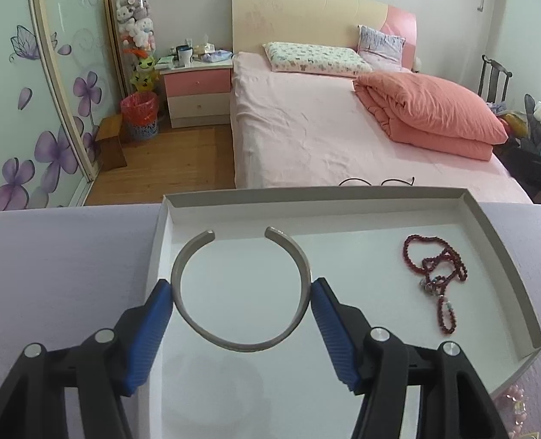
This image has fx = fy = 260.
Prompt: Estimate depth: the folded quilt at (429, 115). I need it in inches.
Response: Looks like 32.8 inches.

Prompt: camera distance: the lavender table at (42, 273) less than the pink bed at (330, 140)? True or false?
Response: true

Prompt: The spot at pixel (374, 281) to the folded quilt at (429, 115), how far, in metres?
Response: About 0.946 metres apart.

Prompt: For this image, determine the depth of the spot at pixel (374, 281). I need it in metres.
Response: I'd say 0.199 metres.

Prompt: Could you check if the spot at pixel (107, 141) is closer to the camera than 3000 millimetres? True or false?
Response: true

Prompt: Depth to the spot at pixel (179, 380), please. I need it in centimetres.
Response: The spot at pixel (179, 380) sits about 13.7 centimetres away.

